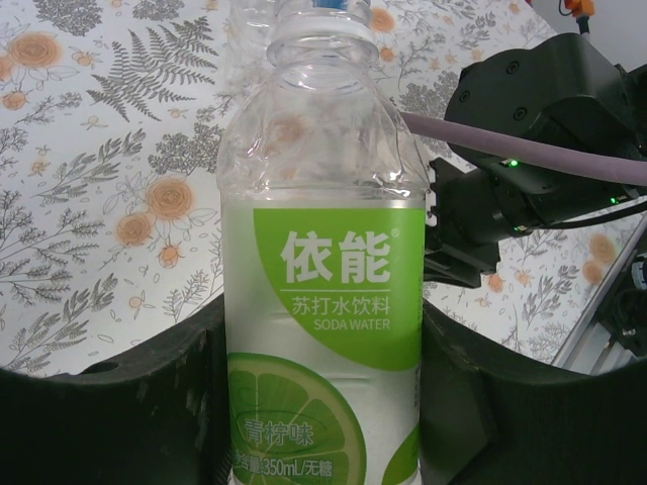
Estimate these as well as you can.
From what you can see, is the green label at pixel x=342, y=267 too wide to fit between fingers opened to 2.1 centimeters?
Yes

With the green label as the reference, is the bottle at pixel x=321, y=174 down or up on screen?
Up

